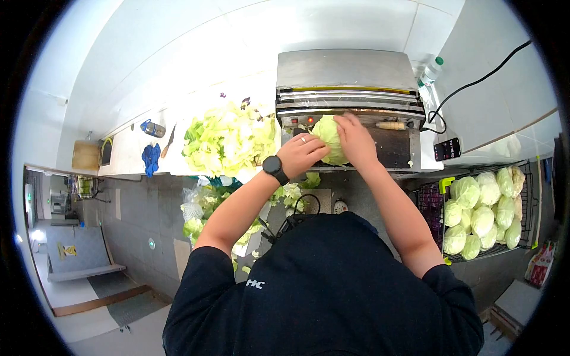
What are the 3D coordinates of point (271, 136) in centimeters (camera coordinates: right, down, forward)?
(-6.3, -15.8, 67.0)

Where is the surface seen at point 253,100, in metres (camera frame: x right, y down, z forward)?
(-0.153, -0.340, 0.736)

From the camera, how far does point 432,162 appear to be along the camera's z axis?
563mm

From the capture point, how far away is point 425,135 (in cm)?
58.1

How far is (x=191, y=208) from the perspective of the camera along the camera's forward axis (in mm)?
1151

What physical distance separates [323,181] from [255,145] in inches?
34.35

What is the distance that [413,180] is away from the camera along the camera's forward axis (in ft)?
4.379

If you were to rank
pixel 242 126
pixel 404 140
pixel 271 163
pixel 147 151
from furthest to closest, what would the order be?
pixel 147 151 → pixel 242 126 → pixel 404 140 → pixel 271 163

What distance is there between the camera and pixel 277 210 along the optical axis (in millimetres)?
1544

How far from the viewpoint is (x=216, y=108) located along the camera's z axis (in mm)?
762

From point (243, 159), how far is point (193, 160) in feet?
0.791

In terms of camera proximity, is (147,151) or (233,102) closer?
(233,102)

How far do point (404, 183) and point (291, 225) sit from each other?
50.93 inches

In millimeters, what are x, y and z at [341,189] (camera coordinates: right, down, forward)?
(418, 92, 1409)

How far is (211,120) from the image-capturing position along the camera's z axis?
71.9 centimetres

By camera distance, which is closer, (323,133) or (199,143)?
(323,133)

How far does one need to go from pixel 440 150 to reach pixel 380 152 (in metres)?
0.329

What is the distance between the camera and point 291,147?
404mm

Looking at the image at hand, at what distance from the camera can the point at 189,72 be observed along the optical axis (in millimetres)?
884

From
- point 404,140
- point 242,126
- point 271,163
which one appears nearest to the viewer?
point 271,163

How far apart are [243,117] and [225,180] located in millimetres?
669

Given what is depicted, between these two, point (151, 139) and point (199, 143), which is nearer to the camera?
point (199, 143)

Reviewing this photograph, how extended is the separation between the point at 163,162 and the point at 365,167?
1050 mm
